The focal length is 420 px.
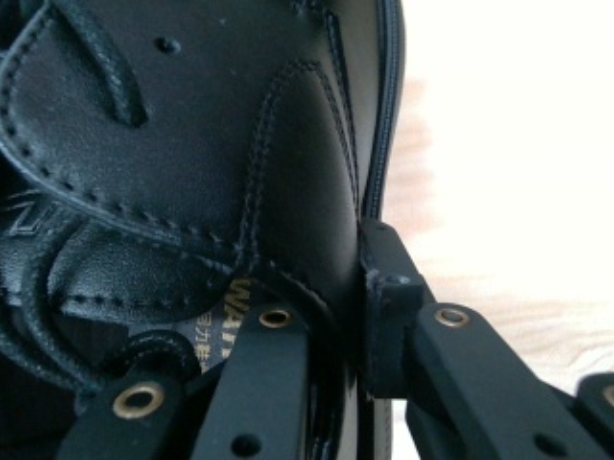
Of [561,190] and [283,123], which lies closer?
[283,123]

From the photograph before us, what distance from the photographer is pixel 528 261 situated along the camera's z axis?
247 millimetres

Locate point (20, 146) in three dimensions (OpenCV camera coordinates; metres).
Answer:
(-0.042, -0.012, 0.061)

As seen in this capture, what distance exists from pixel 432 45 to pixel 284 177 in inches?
9.12

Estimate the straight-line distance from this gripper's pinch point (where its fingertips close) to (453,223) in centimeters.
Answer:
17.2

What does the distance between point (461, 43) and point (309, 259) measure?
9.35 inches

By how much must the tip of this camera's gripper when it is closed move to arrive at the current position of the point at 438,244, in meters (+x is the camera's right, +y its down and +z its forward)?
(0.075, 0.003, 0.154)

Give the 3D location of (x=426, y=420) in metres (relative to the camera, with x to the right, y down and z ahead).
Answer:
(0.020, 0.032, 0.070)

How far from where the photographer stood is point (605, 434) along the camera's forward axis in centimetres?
5.4

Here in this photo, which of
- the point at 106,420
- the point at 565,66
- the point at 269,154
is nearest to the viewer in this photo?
the point at 106,420

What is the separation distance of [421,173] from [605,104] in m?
0.105

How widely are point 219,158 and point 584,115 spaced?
0.791ft

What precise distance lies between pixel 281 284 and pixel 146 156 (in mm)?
30

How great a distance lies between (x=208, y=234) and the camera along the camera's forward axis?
6.6 centimetres

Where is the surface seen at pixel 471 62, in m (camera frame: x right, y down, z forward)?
(0.100, -0.103, 0.255)

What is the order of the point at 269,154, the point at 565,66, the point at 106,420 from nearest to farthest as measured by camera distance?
1. the point at 106,420
2. the point at 269,154
3. the point at 565,66

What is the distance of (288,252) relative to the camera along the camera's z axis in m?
0.072

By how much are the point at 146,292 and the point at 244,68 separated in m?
0.045

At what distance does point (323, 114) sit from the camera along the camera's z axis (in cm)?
8.8

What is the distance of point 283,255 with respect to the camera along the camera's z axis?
0.071 m

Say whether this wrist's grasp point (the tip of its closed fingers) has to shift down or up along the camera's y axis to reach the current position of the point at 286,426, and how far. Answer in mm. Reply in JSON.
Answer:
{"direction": "down", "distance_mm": 19}

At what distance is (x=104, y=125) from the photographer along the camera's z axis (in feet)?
0.219

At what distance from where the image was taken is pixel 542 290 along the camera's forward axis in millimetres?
245

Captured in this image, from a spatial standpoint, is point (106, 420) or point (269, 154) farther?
point (269, 154)

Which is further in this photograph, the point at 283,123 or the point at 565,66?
the point at 565,66

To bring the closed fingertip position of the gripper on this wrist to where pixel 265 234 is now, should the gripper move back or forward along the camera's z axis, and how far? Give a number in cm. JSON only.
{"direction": "back", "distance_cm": 4.2}

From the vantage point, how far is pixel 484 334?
2.75 inches
